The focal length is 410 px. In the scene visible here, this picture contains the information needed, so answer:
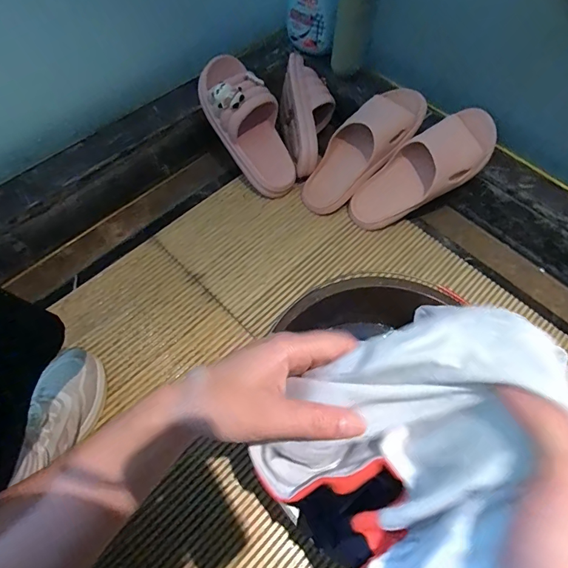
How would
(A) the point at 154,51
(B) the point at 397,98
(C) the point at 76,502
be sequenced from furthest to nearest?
(B) the point at 397,98, (A) the point at 154,51, (C) the point at 76,502

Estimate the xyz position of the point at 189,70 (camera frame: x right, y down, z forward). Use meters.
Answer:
(-0.164, -0.368, 0.701)

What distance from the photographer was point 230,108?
0.655m

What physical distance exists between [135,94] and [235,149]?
7.57 inches

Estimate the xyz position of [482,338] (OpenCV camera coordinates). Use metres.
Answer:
(0.097, 0.027, 0.199)

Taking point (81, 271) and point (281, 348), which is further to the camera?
point (81, 271)

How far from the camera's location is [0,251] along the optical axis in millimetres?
609

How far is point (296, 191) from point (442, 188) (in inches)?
9.60

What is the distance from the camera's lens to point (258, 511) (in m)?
0.501

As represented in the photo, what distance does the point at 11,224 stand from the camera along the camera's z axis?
1.961 ft

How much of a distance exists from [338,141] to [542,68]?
335mm

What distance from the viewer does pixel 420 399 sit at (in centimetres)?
22.5

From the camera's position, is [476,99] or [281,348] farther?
[476,99]

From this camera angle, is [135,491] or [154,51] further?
[154,51]

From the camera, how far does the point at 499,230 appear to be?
0.688m

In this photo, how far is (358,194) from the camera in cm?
70.1

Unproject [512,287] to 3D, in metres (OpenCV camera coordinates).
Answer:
(0.390, 0.006, 0.695)

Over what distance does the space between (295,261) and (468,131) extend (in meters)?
0.331

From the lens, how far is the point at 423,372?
0.214 m

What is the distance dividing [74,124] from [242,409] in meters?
0.654

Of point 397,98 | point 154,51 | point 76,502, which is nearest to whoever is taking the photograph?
point 76,502

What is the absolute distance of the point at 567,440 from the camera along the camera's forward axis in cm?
15.8

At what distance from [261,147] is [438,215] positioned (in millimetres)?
331
